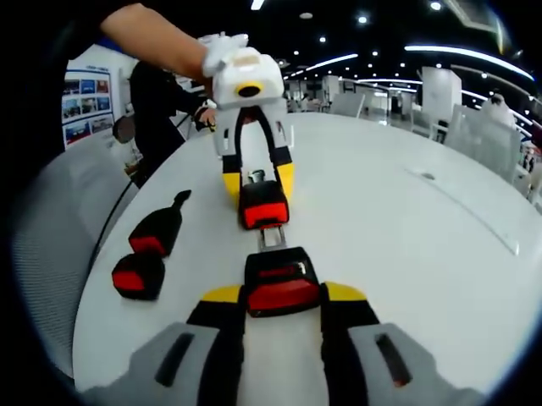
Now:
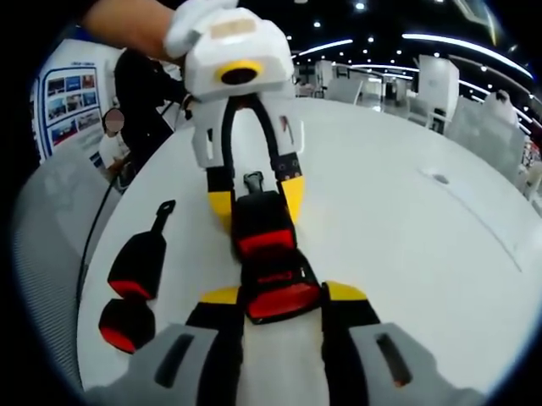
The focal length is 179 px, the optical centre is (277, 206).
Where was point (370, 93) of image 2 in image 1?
[376, 108]
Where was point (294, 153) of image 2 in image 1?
[286, 147]
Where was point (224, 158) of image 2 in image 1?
[236, 149]
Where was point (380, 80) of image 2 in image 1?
[386, 94]
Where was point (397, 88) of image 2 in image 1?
[402, 102]
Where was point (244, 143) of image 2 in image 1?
[252, 149]
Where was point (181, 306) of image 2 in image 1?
[191, 262]
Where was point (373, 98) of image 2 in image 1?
[380, 113]
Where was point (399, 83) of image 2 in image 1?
[404, 96]
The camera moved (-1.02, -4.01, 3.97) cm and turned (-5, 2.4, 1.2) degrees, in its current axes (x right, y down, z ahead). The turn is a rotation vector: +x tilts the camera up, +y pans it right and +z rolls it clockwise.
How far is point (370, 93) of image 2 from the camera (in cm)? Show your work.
Match in image 1: (376, 108)
Lens distortion: too large to triangulate
Estimated depth ≈ 422.0 cm
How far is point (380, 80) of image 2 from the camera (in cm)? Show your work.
Match in image 1: (386, 94)
Lens distortion: too large to triangulate
Estimated depth ≈ 391.4 cm
